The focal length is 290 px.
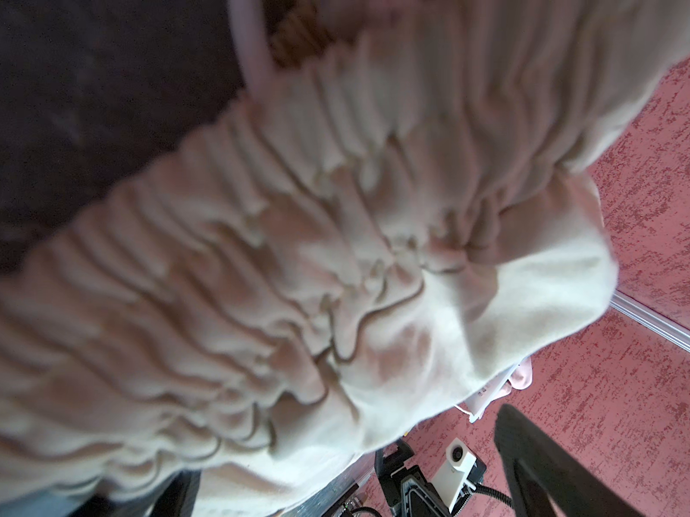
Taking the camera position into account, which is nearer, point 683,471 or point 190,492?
point 190,492

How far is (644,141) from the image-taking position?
0.383 m

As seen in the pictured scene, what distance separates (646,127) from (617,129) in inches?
18.59

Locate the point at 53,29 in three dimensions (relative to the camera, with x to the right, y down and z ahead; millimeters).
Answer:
(-37, -27, 38)

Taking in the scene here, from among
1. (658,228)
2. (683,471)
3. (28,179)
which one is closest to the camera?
(28,179)

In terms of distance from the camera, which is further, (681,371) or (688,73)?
(681,371)

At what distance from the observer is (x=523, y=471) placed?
8.0cm

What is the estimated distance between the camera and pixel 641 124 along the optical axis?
1.201 ft

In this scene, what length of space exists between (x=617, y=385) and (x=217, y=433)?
998 mm

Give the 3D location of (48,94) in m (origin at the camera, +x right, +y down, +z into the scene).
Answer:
(-0.041, -0.021, 0.041)

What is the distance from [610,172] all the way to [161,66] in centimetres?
62.6

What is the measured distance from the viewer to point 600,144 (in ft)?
0.206

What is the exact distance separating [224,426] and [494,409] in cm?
92.8

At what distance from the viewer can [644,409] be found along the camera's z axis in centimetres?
68.3

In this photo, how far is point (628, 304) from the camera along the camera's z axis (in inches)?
28.67

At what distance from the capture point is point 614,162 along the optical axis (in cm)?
43.8

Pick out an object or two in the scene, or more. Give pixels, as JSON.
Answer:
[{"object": "gathered waistband", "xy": [299, 250]}]

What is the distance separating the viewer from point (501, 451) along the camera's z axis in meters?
0.090
